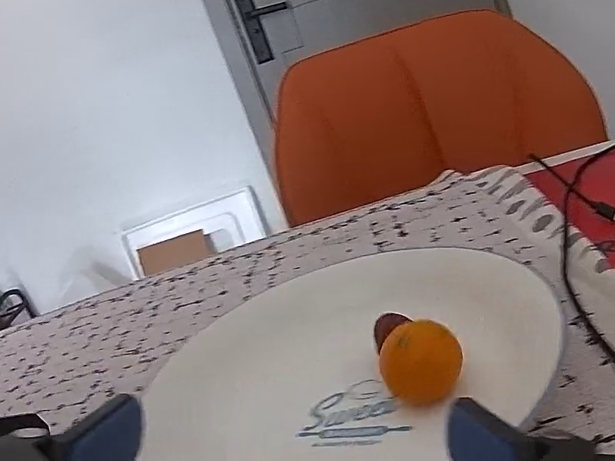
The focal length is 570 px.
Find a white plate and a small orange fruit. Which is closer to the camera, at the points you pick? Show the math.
White plate: at (277, 429), depth ≈ 27.4 cm
Small orange fruit: at (421, 354), depth ≈ 24.1 cm
Comparison: 24.1 < 27.4
Answer: small orange fruit
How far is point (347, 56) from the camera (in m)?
0.789
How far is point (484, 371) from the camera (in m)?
0.248
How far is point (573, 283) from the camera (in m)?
0.291
